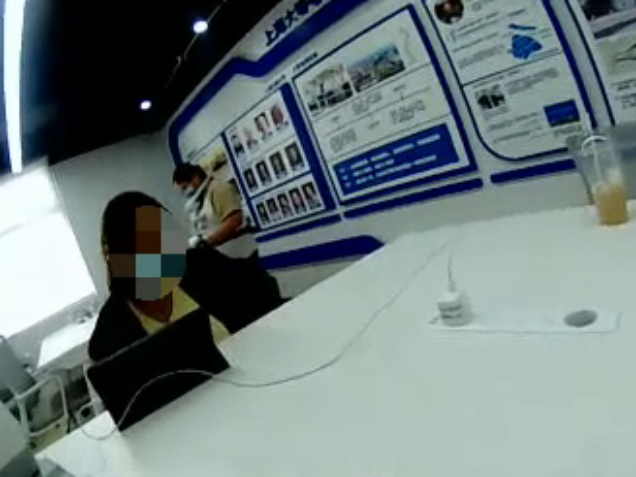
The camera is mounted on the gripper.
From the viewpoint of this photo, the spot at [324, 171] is 3.13m away.
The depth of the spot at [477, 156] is 2.20m.
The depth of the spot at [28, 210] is 3.83m.
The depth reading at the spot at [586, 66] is 1.55m.
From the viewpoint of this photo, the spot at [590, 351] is 0.32m away.
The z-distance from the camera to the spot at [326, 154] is 3.05m.
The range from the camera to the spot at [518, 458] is 0.24m.
